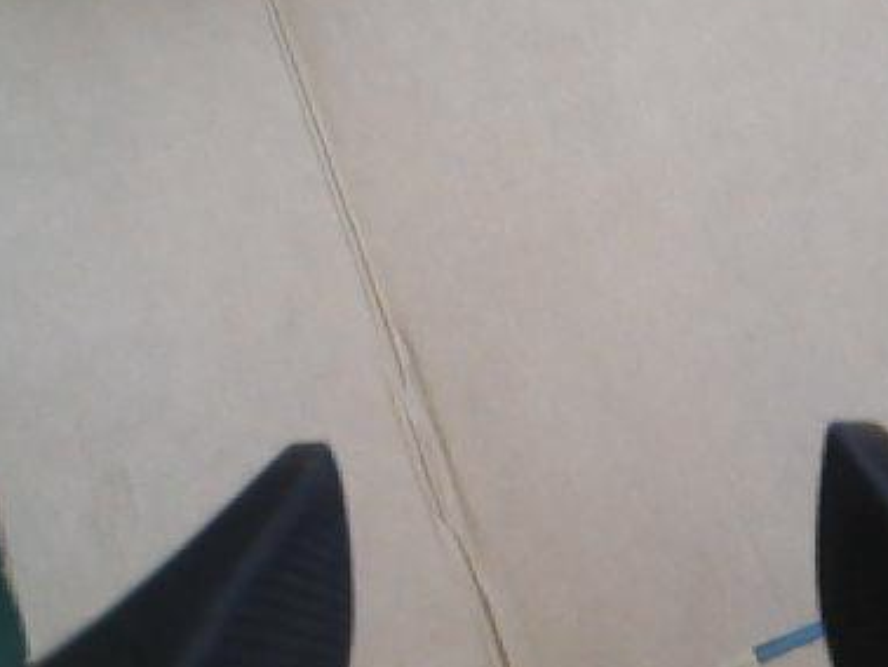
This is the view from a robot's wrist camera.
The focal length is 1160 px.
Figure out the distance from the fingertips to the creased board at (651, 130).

0.223 m

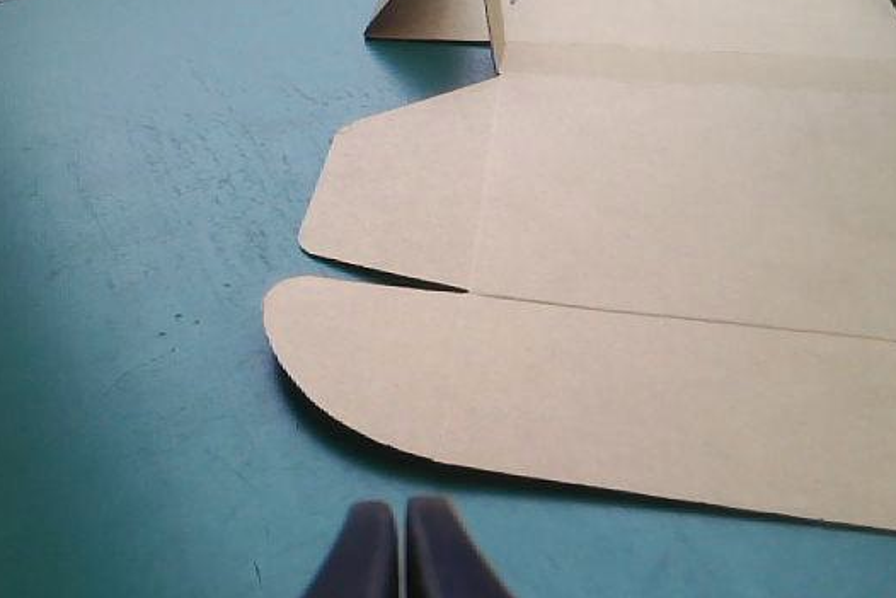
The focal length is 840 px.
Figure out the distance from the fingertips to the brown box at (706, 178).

0.417 m

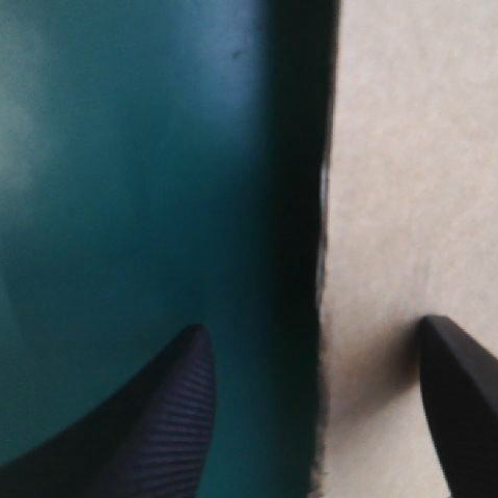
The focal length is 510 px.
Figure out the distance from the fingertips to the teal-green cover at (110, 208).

0.061 m

